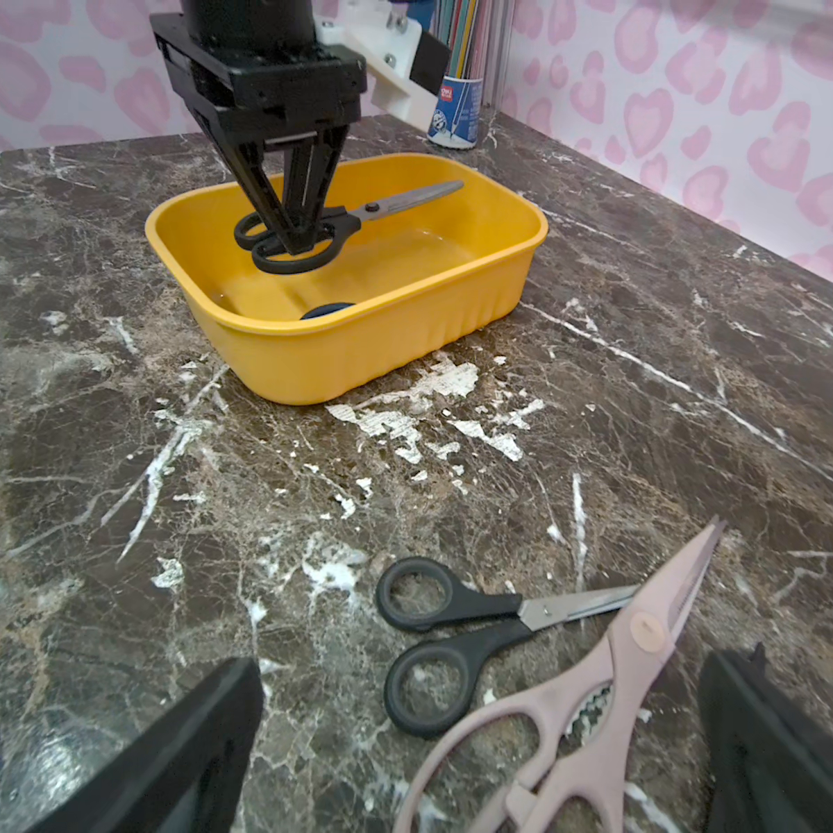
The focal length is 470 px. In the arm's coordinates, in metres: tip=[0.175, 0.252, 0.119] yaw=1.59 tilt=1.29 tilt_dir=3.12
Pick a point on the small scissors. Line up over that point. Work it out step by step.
Small scissors: pixel (466, 649)
Spot straight below the gripper: (440, 802)
Gap right in the image: about 0.008 m
Gap up in the image: about 0.048 m
Image right, in the arm's axes = (cos(yaw), sin(yaw)) = (cos(1.59), sin(1.59)) = (-0.019, 1.000)
Image up, in the arm's axes = (-sin(yaw), cos(yaw)) = (-1.000, -0.019)
Move = gap right * image right + gap up * image up = 0.008 * (-0.019, 1.000) + 0.048 * (-1.000, -0.019) = (-0.048, 0.007) m
Target = tip + move = (0.175, 0.252) + (-0.048, 0.007) = (0.127, 0.259) m
Length of the move = sqrt((-0.048)^2 + 0.007^2) = 0.049 m
Lined up before the move (within 0.02 m)? 0.049 >= 0.02, so no
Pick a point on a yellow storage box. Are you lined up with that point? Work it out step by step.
Yellow storage box: pixel (457, 232)
Spot straight below the gripper: (440, 802)
Gap right in the image: about -0.008 m, after correcting for the viewing angle (in raw pixels, the point is right of the landing spot)
Gap up in the image: about 0.376 m
Image right, in the arm's axes = (cos(yaw), sin(yaw)) = (cos(1.59), sin(1.59)) = (-0.019, 1.000)
Image up, in the arm's axes = (-sin(yaw), cos(yaw)) = (-1.000, -0.019)
Move = gap right * image right + gap up * image up = -0.008 * (-0.019, 1.000) + 0.376 * (-1.000, -0.019) = (-0.376, -0.015) m
Target = tip + move = (0.175, 0.252) + (-0.376, -0.015) = (-0.201, 0.237) m
Length of the move = sqrt((-0.376)^2 + (-0.015)^2) = 0.376 m
Lined up (within 0.02 m)? 0.376 >= 0.02, so no
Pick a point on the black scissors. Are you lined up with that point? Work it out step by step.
Black scissors: pixel (341, 223)
Spot straight below the gripper: (440, 802)
Gap right in the image: about -0.085 m
Gap up in the image: about 0.268 m
Image right, in the arm's axes = (cos(yaw), sin(yaw)) = (cos(1.59), sin(1.59)) = (-0.019, 1.000)
Image up, in the arm's axes = (-sin(yaw), cos(yaw)) = (-1.000, -0.019)
Move = gap right * image right + gap up * image up = -0.085 * (-0.019, 1.000) + 0.268 * (-1.000, -0.019) = (-0.266, -0.090) m
Target = tip + move = (0.175, 0.252) + (-0.266, -0.090) = (-0.091, 0.162) m
Length of the move = sqrt((-0.266)^2 + (-0.090)^2) = 0.281 m
Lined up (within 0.02 m)? 0.281 >= 0.02, so no
